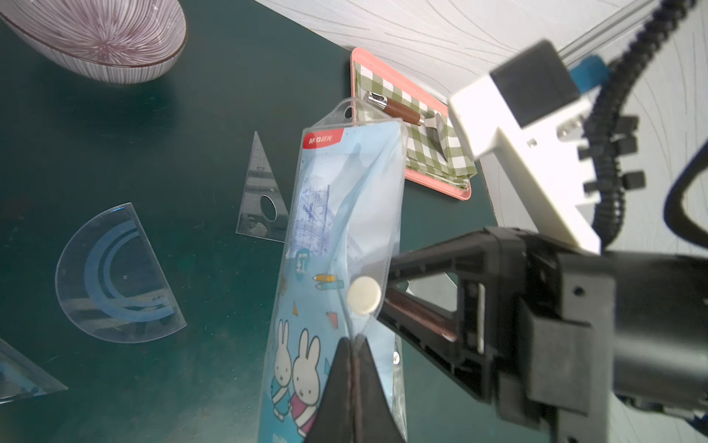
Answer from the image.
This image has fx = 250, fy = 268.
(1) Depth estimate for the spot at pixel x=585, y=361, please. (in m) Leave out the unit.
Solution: 0.081
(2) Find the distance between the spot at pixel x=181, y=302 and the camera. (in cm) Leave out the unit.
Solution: 20.5
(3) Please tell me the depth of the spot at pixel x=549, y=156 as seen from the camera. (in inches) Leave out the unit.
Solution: 4.3
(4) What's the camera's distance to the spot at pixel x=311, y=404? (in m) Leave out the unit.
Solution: 0.089
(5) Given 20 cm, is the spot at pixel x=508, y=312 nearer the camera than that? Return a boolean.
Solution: true
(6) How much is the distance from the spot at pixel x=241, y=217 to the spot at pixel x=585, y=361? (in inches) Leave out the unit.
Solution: 10.1
